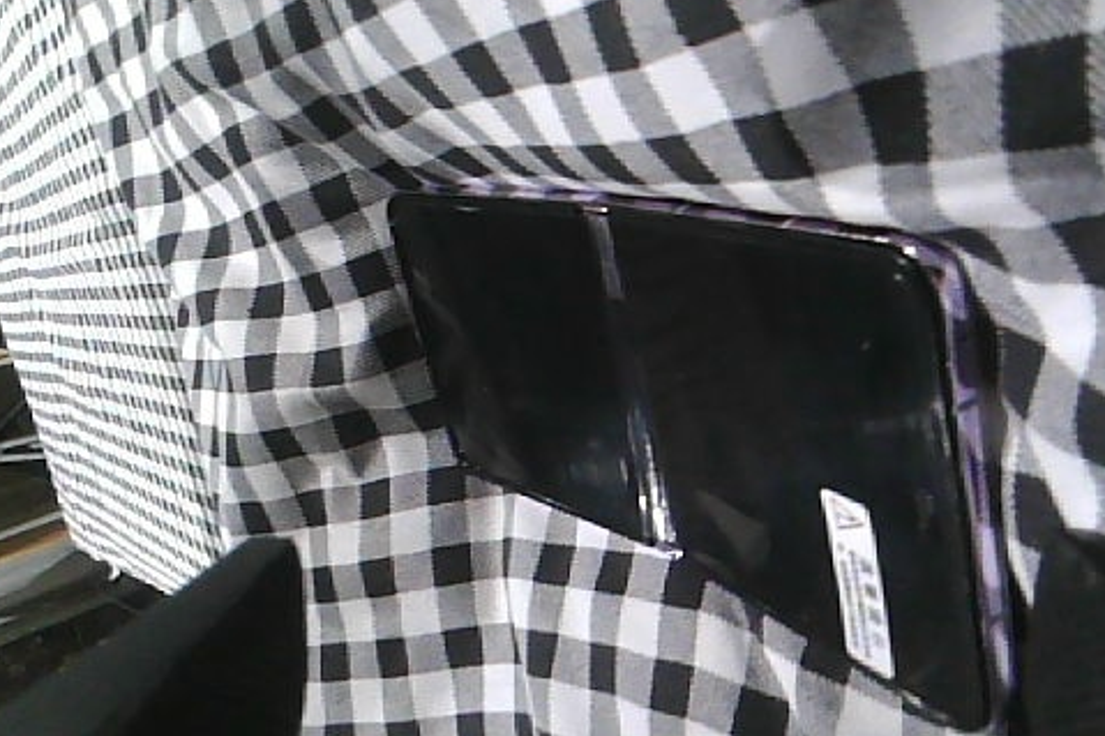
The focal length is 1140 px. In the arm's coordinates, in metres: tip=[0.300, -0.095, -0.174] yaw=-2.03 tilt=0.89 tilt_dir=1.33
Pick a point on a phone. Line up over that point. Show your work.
Phone: pixel (695, 425)
Where the gripper would land: (938, 456)
Gap right in the picture ≈ -0.049 m
Gap up in the picture ≈ -0.023 m, ignoring height (the point only appears above the landing spot because of the viewpoint)
Picture right, in the arm's axes = (cos(yaw), sin(yaw)) = (cos(-2.03), sin(-2.03)) = (-0.443, -0.896)
Picture up, in the arm's axes = (-sin(yaw), cos(yaw)) = (0.896, -0.443)
Move = gap right × picture right + gap up × picture up = -0.049 × (-0.443, -0.896) + (-0.023) × (0.896, -0.443) = (0.001, 0.054) m
Target = tip + move = (0.300, -0.095) + (0.001, 0.054) = (0.301, -0.041) m
Distance to move = √(0.001² + 0.054²) = 0.054 m
Lined up before moving (within 0.02 m)? 0.054 ≥ 0.02, so no
